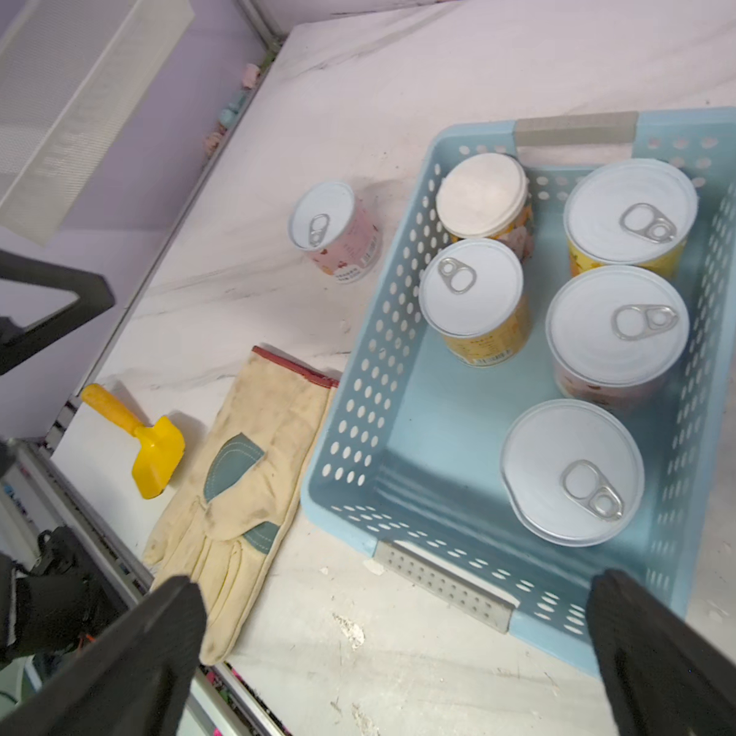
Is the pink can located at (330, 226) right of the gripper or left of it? left
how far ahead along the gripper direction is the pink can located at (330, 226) 333 mm
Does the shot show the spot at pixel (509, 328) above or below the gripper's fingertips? above
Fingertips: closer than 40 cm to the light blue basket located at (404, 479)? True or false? true
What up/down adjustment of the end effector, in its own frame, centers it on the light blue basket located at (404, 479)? down: 141 mm
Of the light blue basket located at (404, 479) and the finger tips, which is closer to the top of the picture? the light blue basket located at (404, 479)
